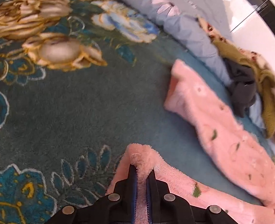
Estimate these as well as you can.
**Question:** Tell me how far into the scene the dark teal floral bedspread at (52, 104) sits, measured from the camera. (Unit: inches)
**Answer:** Somewhere near 5.4 in.

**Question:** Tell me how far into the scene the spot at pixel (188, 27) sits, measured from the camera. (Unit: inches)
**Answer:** Somewhere near 13.8 in.

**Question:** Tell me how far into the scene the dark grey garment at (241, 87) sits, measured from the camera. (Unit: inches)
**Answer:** Somewhere near 12.8 in.

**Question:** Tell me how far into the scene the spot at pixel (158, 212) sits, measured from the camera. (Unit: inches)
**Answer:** Somewhere near 2.5 in.

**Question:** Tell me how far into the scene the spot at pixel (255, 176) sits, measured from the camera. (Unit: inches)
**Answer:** Somewhere near 10.1 in.

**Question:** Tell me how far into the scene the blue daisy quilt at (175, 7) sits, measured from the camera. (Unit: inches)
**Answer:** Somewhere near 14.2 in.

